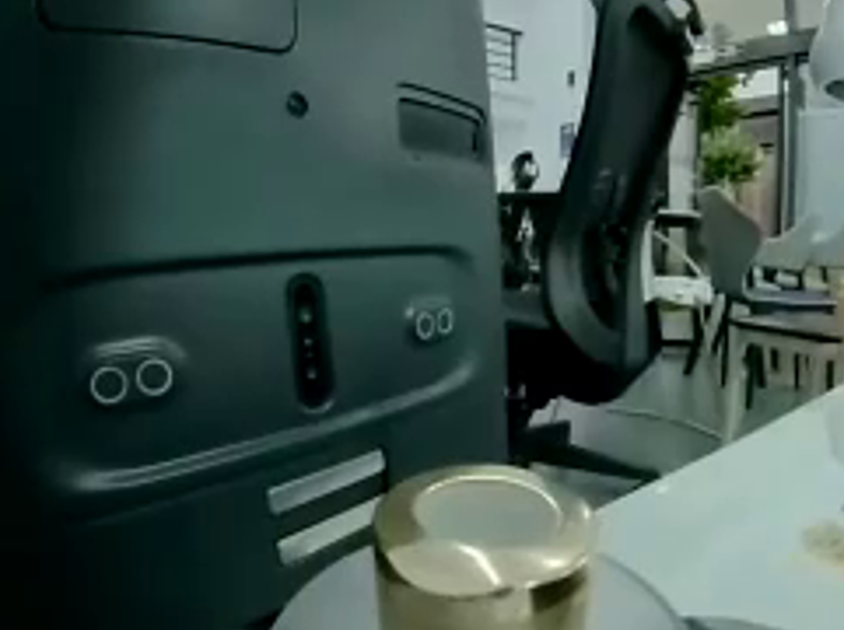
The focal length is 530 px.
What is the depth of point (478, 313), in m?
0.486
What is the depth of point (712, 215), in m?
1.837
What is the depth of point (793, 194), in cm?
451.9
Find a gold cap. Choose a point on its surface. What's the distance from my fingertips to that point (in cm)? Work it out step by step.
Where the fingertips would meet: at (520, 622), depth: about 11.0 cm
Gold cap: at (481, 551), depth: about 6.1 cm
Forward = object depth - fingertip depth = 6.1 - 11.0 = -4.9 cm
Right of the fingertips: about -0.8 cm
Down from the fingertips: about -3.3 cm
Total distance = sqrt(forward^2 + right^2 + down^2) = sqrt((-4.9)^2 + (-0.8)^2 + (-3.3)^2) = 6.0 cm
